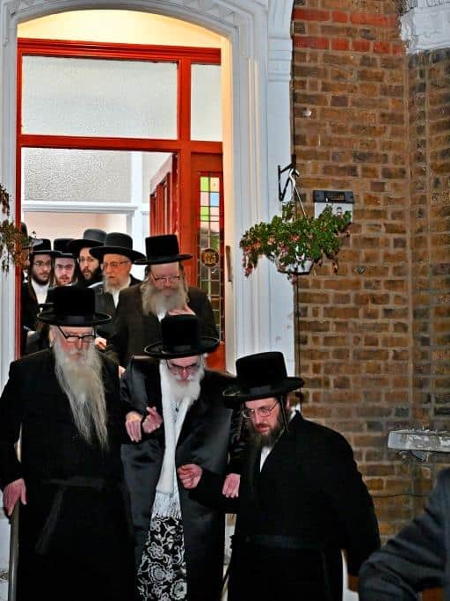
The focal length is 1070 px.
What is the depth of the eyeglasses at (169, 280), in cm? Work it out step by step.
Opposite edges: (153, 280), (182, 280)
Real size ≈ 15.1 cm
Apparent size = 182 − 153 = 29 px
Distance from the camera = focal length × real size / apparent size = 1070 × 15.1 / 29 = 557.1 cm
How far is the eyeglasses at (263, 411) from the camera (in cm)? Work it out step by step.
Opposite edges: (241, 411), (273, 409)
Real size ≈ 12.9 cm
Apparent size = √((273 − 241)² + (411 − 409)²) = 32 px
Distance from the camera = focal length × real size / apparent size = 1070 × 12.9 / 32 = 431.3 cm
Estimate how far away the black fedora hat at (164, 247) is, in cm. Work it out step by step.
Opposite edges: (136, 263), (192, 256)
Real size ≈ 29.5 cm
Apparent size = √((192 − 136)² + (263 − 256)²) = 56 px
Distance from the camera = focal length × real size / apparent size = 1070 × 29.5 / 56 = 563.7 cm
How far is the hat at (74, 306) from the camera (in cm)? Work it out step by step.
Opposite edges: (38, 315), (111, 317)
Real size ≈ 31.4 cm
Apparent size = √((111 − 38)² + (317 − 315)²) = 73 px
Distance from the camera = focal length × real size / apparent size = 1070 × 31.4 / 73 = 460.2 cm
